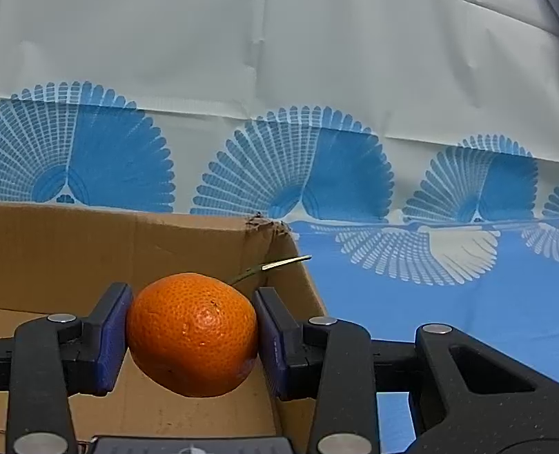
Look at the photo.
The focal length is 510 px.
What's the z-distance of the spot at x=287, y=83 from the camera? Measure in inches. 25.1
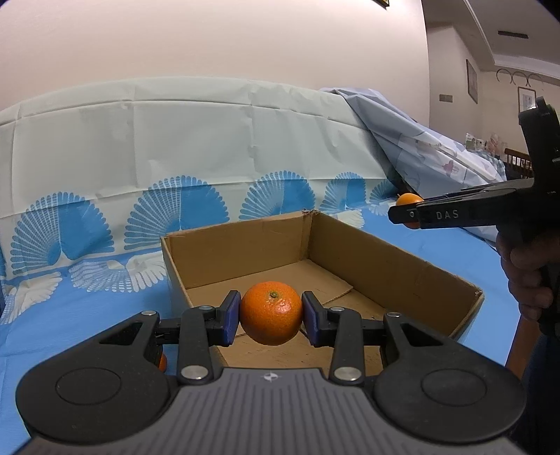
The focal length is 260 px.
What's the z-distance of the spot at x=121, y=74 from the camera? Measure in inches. 21.9
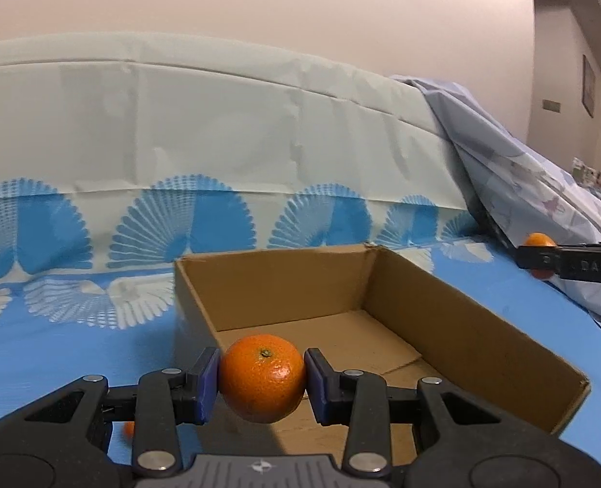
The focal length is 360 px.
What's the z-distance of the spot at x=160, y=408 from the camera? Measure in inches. 2.9
